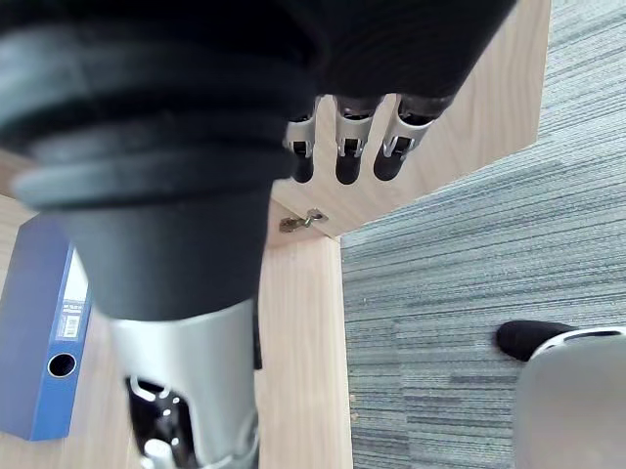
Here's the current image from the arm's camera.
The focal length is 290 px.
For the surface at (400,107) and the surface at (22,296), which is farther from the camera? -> The surface at (22,296).
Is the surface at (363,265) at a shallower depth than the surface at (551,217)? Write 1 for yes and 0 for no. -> 0
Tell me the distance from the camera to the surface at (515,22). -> Around 0.323 m.
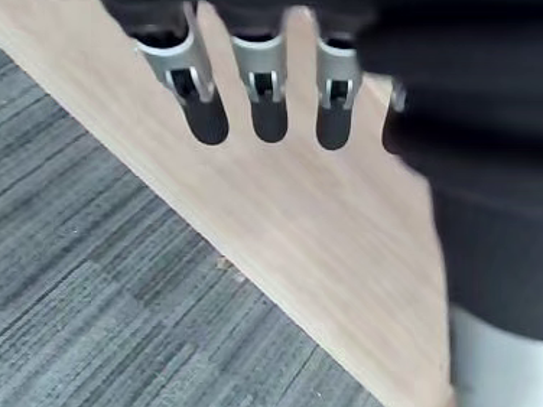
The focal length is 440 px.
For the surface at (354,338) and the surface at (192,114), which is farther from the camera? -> The surface at (354,338).
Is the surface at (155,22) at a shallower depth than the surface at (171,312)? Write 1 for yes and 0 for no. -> 1
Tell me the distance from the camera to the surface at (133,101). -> Around 0.568 m.
